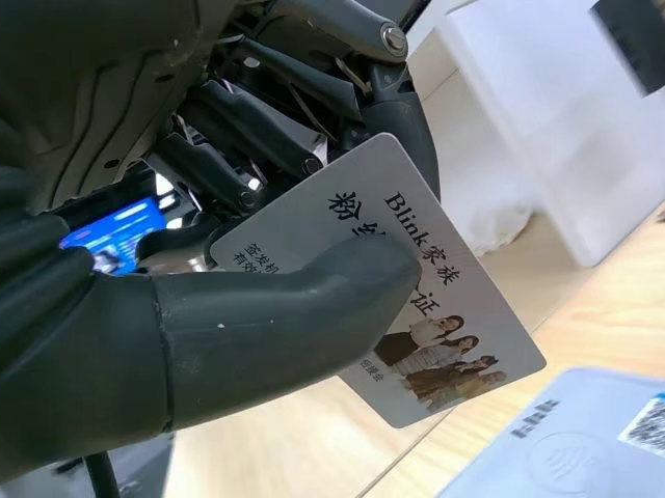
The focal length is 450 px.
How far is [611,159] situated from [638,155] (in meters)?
0.033

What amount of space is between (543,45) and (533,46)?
12 millimetres

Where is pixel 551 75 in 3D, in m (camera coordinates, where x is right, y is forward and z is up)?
(0.179, 0.350, 0.143)

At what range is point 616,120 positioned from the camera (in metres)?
0.363

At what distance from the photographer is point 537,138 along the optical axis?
0.337 meters

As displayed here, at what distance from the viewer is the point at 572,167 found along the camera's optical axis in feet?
1.122

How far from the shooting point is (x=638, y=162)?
36.4 cm

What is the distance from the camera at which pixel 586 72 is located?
0.361 m

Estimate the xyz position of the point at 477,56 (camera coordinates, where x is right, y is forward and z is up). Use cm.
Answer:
(11.0, 33.0, 14.6)

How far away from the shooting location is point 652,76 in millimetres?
259

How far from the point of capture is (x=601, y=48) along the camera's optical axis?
370mm

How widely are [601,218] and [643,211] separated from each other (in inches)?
2.00

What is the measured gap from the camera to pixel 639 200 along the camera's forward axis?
357 mm

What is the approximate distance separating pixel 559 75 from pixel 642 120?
96mm
